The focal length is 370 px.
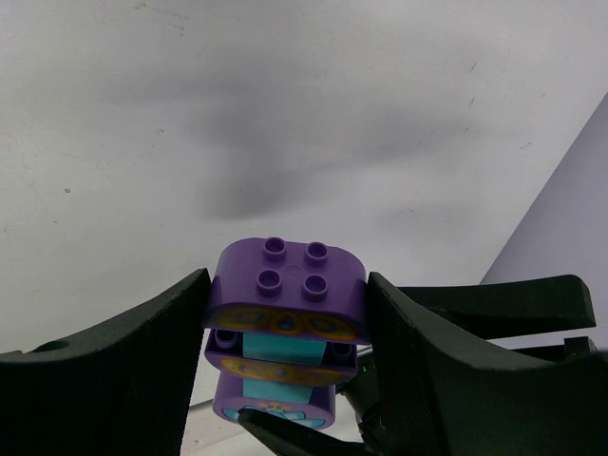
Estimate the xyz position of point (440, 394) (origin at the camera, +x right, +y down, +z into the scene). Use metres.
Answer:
(0.025, 0.030, 0.068)

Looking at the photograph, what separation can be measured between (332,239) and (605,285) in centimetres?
43.7

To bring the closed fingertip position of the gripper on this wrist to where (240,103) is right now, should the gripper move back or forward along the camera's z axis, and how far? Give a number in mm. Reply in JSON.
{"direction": "forward", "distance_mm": 87}

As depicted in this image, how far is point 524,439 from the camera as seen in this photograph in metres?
0.048

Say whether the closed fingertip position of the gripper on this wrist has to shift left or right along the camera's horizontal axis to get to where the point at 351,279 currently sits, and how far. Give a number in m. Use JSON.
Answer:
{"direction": "right", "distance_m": 0.023}

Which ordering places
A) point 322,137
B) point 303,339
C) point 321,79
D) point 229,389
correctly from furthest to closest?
point 322,137 → point 321,79 → point 229,389 → point 303,339

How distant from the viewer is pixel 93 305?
0.891ft

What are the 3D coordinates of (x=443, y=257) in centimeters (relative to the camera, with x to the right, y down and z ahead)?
(19.3, 3.8, 50.9)

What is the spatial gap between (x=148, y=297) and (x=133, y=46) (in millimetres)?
184

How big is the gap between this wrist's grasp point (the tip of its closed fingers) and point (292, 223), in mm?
176

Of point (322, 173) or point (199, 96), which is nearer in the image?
point (199, 96)

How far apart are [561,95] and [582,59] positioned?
38 millimetres

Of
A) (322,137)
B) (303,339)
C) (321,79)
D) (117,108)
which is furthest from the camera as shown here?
(322,137)

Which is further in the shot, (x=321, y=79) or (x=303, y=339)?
(x=321, y=79)

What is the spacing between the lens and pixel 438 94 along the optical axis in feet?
1.044

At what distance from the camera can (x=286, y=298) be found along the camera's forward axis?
0.397ft

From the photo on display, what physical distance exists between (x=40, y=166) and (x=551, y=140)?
21.13 inches

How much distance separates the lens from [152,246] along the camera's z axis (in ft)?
0.876

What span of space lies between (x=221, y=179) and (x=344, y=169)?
108 millimetres

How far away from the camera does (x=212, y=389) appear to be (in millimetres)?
418

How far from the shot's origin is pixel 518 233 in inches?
24.22

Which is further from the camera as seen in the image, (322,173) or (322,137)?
(322,173)

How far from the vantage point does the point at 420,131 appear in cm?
33.4

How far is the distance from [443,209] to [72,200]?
36.9cm

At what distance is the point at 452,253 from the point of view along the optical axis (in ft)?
1.686

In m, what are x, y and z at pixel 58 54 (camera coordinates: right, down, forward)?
(-0.117, -0.084, 0.177)

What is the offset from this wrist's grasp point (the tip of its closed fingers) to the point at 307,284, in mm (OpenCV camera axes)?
(7, 0, -25)
